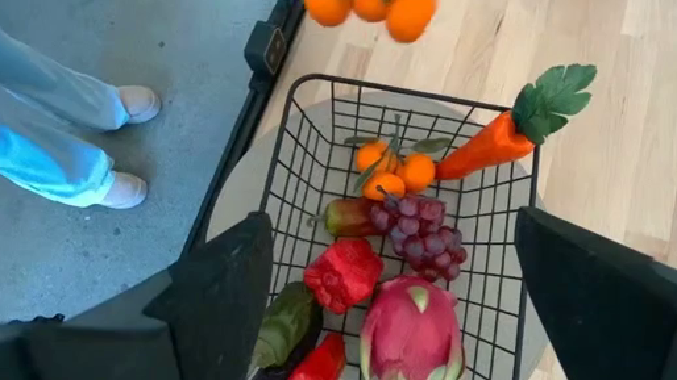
Q1. lateral offset of the carrot at x=503, y=134 from the gripper fingers?
A1. Roughly 4.7 inches right.

Q2. How far does the arm still need to advance before the fingertips are even with the pink dragon fruit at x=411, y=333?
A2. Around 7.1 inches forward.

Q3. Check the wrist cam and decide if the hand goes up or down to aim at the pink dragon fruit at x=411, y=333.
A3. Needs to go down.

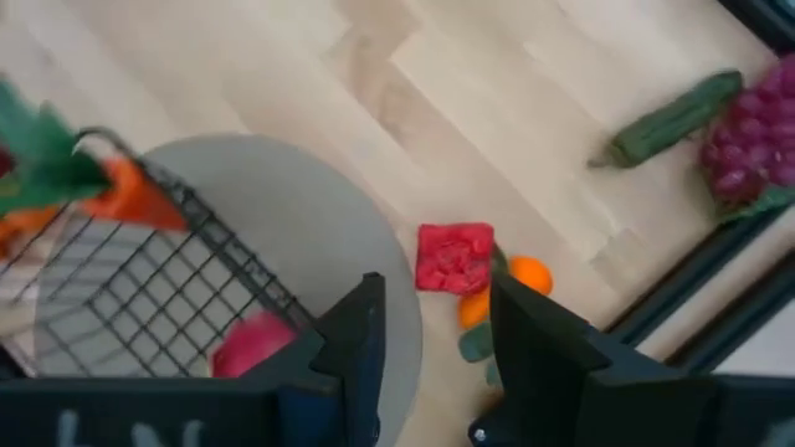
Q4. lateral offset of the basket at x=163, y=268 from the gripper fingers?
A4. Roughly 9.5 inches left.

Q5. How far does the arm still need to advance before the fingertips are even with the basket at x=163, y=268?
A5. Around 10.0 inches forward.

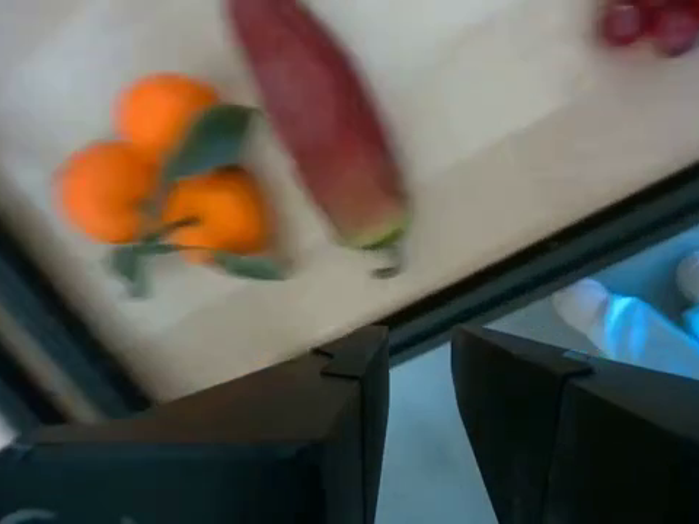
Q6. lateral offset of the reddish potato from the gripper fingers?
A6. Roughly 1.2 inches left.

Q7. How far does the arm still need to advance before the fingertips are even with the reddish potato?
A7. Around 3.6 inches forward.

